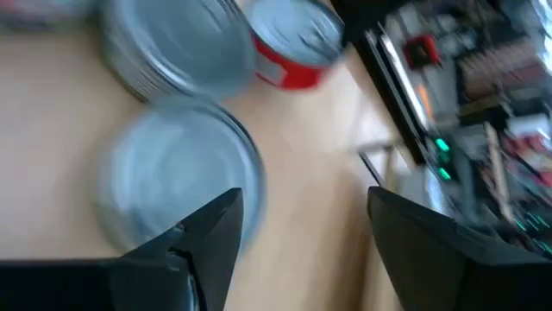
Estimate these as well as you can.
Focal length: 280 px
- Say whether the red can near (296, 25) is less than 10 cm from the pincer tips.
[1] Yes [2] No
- 2
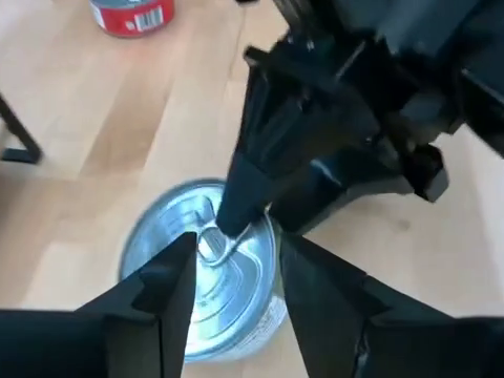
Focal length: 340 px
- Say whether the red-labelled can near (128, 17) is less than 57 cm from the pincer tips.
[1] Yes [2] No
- 1
